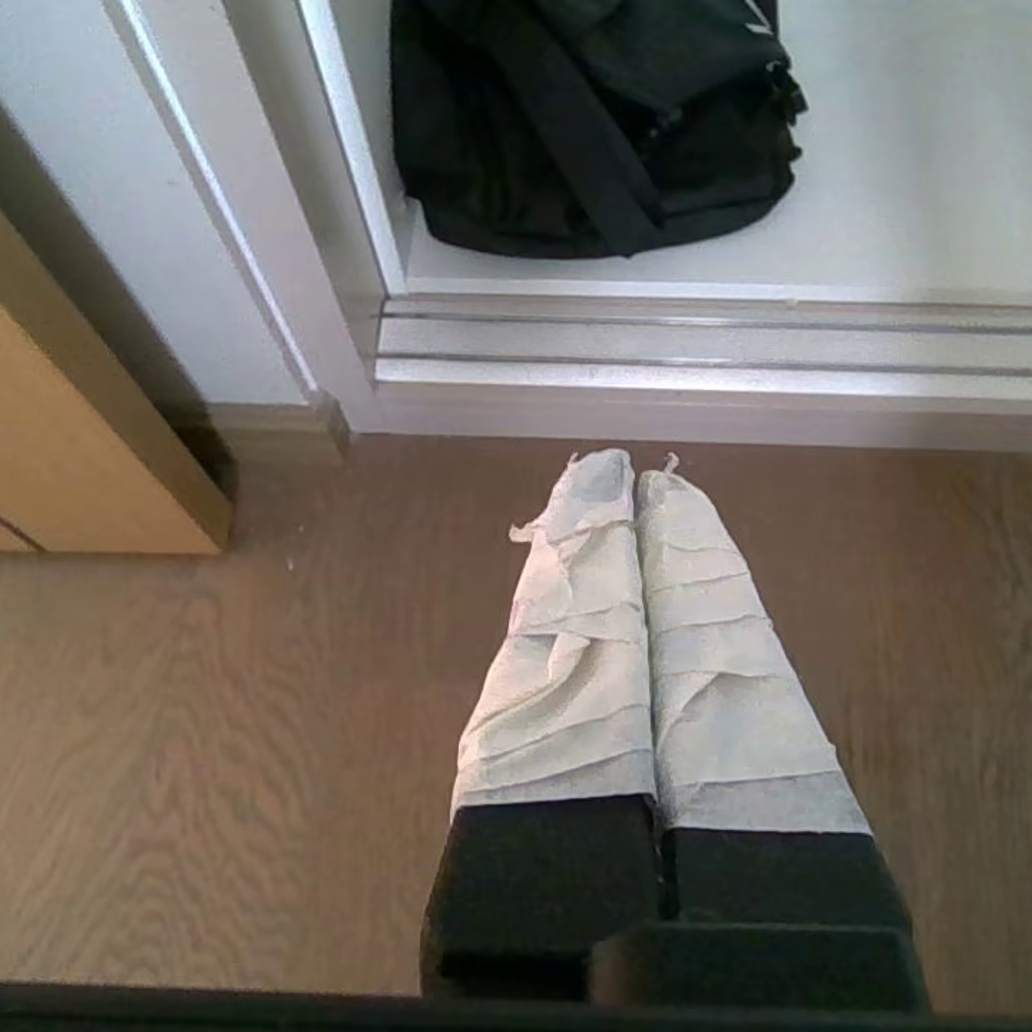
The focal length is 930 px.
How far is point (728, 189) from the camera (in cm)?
76.2
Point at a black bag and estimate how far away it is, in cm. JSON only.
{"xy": [595, 112], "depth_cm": 70.5}
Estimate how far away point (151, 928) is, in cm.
67.0
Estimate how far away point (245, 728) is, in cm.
72.6
